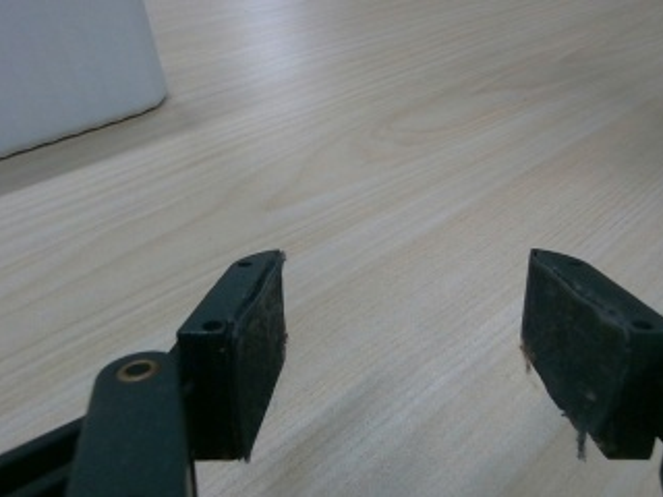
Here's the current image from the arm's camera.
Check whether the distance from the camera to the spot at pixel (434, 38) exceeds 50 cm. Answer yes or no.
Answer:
no
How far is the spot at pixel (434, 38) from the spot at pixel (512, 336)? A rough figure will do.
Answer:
27 cm
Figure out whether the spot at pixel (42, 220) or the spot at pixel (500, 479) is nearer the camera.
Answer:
the spot at pixel (500, 479)
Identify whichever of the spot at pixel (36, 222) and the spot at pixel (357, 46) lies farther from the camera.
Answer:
the spot at pixel (357, 46)
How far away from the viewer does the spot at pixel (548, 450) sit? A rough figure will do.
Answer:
11 cm
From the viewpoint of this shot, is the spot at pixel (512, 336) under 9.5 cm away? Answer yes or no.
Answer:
no
